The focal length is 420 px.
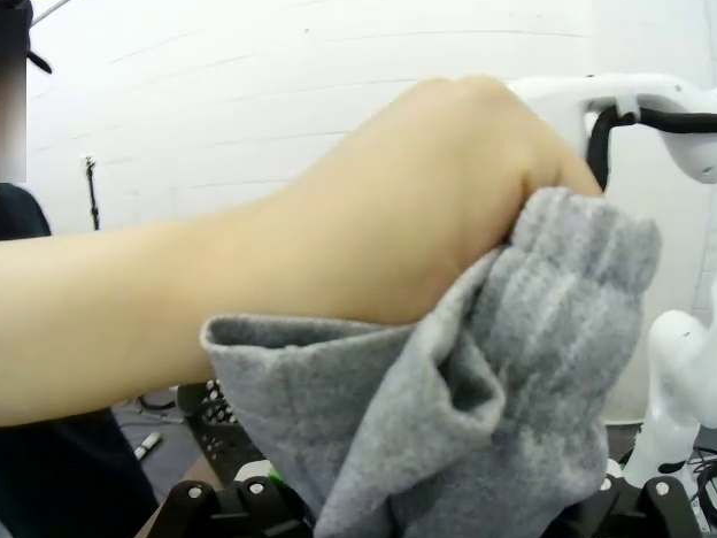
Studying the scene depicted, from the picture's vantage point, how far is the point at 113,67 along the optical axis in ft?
5.800

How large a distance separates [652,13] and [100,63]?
269.1cm

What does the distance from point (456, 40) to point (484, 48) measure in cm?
11.4

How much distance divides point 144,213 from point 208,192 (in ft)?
1.449

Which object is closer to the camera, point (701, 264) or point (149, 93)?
point (701, 264)

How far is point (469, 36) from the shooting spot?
4.694ft

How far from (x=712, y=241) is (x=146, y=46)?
2830 mm

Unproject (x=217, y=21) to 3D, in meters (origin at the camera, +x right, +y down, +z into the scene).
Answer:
(-0.648, -1.141, 1.605)

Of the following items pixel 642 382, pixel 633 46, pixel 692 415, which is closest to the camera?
pixel 692 415

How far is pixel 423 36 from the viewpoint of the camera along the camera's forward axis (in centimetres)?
147.4

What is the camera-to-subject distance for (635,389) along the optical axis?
1.654 meters

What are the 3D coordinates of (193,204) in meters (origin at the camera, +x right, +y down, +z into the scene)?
(-0.800, -0.316, 1.896)

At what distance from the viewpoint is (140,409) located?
2142 millimetres

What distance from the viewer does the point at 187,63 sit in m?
1.697

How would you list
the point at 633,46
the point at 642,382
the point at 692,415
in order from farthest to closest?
the point at 642,382, the point at 633,46, the point at 692,415

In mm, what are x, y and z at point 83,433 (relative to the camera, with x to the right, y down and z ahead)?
(-391, 233, 466)

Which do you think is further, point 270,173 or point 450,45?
point 270,173

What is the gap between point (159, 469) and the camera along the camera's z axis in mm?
1704

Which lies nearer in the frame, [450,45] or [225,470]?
[225,470]

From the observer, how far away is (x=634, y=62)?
1.261 meters

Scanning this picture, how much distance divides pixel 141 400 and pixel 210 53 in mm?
1988

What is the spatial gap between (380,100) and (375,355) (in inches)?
65.37

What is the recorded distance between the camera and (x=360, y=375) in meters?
0.085
